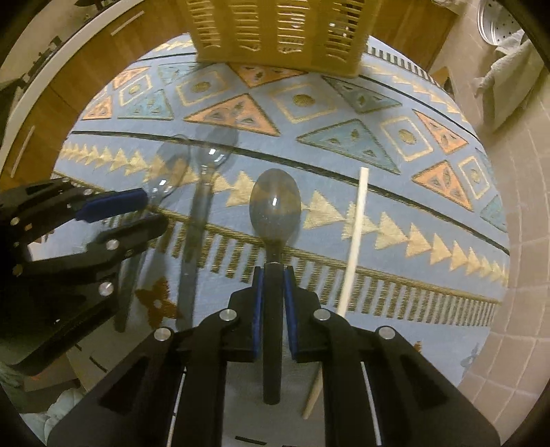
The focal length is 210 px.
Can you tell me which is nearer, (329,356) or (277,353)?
(329,356)

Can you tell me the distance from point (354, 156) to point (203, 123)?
0.130m

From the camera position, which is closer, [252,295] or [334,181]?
[252,295]

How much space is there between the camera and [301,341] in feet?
0.219

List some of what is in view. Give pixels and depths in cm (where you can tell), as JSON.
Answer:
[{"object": "tiled floor", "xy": [522, 240]}, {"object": "pale chopstick", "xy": [355, 234], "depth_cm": 14.0}]

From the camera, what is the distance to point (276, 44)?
0.148 meters

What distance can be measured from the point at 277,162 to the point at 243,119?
52 millimetres

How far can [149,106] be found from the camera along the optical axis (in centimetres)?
17.0

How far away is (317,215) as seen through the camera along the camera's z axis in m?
0.145

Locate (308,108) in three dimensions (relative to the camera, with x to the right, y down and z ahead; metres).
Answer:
(0.030, -0.100, 0.163)

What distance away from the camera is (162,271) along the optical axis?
0.455 feet

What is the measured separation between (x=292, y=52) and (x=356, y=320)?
23.9 centimetres

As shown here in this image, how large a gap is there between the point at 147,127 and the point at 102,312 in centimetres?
17.4

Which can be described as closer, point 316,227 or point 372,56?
point 316,227

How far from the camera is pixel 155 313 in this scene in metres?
0.133

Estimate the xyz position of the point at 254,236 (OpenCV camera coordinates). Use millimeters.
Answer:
(-13, 8, 142)

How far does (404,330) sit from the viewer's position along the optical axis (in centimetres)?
12.6

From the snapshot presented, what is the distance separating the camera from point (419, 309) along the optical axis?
0.421 feet
